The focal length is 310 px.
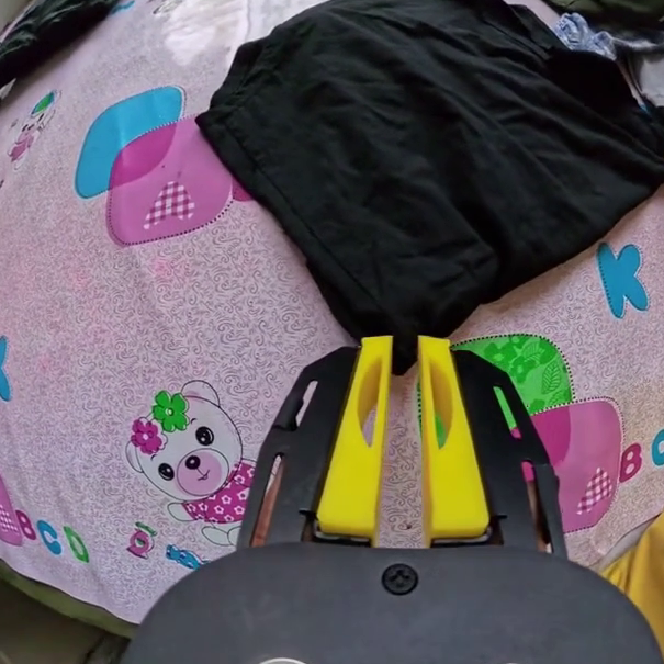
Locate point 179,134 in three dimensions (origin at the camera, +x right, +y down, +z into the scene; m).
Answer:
(-0.187, -0.227, 0.303)

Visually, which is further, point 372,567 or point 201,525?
point 201,525

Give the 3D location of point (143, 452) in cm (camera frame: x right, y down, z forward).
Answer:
(-19.9, 11.9, 27.8)

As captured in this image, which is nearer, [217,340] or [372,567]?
[372,567]

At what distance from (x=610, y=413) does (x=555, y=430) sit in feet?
0.26

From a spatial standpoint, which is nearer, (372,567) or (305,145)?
(372,567)

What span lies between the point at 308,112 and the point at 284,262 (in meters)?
0.17

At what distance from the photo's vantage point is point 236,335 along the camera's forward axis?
0.28 meters

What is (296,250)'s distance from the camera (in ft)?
0.92

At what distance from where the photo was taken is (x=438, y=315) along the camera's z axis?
0.25m

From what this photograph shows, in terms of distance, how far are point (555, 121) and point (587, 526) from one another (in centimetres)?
48.5

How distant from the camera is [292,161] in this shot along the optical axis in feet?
0.91

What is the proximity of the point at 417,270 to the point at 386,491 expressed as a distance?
0.635 ft

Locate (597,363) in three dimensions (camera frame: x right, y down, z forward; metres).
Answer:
(0.273, 0.031, 0.242)

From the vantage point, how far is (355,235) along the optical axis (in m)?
0.26

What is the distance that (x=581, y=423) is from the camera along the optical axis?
0.24 metres

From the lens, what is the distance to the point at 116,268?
0.964 ft

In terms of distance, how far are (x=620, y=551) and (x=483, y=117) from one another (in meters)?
0.58

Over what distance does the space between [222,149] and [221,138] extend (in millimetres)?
16

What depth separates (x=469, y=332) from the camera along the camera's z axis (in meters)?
0.26

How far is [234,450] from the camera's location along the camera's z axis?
272 millimetres
